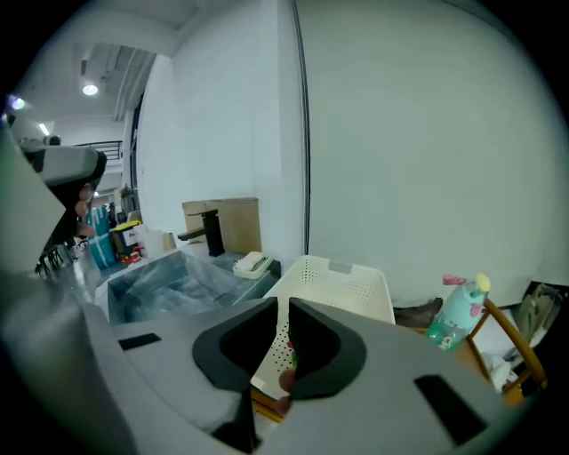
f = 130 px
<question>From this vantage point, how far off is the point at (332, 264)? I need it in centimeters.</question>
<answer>39.8 centimeters</answer>
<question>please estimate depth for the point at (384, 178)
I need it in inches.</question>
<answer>16.7 inches</answer>
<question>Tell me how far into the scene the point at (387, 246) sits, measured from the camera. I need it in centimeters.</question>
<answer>47.8 centimeters</answer>
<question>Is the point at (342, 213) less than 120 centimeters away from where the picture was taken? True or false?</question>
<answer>True</answer>
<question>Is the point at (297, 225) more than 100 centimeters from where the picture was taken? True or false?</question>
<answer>False</answer>
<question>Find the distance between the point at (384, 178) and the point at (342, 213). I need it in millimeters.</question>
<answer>218 millimeters</answer>
